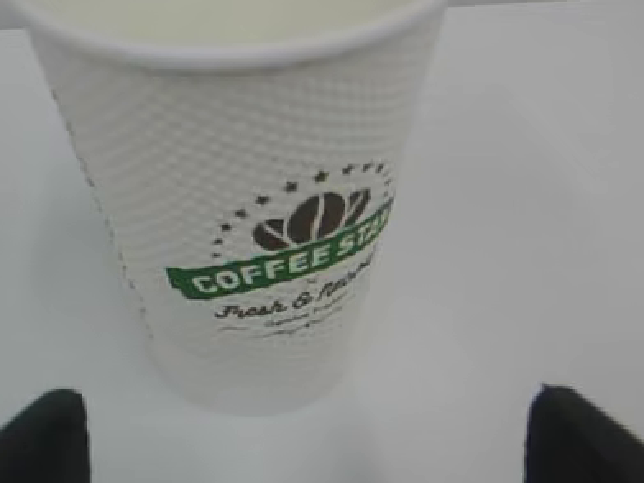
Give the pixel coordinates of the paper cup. (245, 148)
